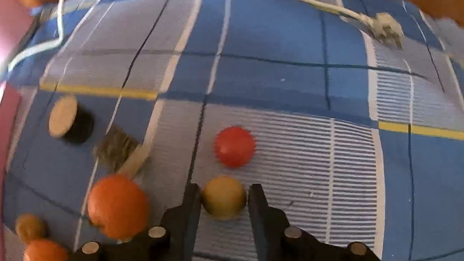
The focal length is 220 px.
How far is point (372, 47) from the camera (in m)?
0.149
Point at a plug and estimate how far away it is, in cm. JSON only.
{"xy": [386, 24], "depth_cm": 16.6}
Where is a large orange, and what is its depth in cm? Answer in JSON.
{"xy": [117, 209], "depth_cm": 10.5}
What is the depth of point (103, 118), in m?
0.167
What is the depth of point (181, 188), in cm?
14.0
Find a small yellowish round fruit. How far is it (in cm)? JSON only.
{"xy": [224, 197], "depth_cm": 11.2}
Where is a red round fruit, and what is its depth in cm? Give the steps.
Pixel: (234, 146)
Edges: (213, 147), (256, 147)
Span in the image = 256 - 213 = 43 px
Real span ~ 2.6 cm
Depth = focal length * real span / span in the image = 220 * 2.6 / 43 = 13.3 cm
